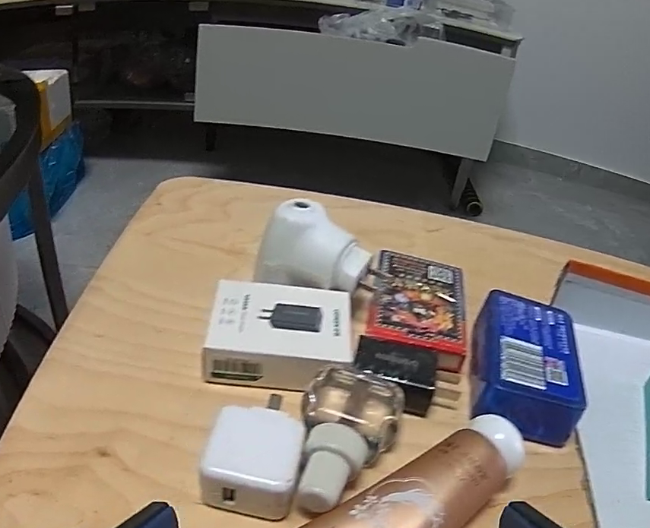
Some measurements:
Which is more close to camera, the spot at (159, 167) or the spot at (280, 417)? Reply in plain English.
Going with the spot at (280, 417).

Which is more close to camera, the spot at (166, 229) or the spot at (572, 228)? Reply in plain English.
Going with the spot at (166, 229).

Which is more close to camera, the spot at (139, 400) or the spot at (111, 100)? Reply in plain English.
Going with the spot at (139, 400).

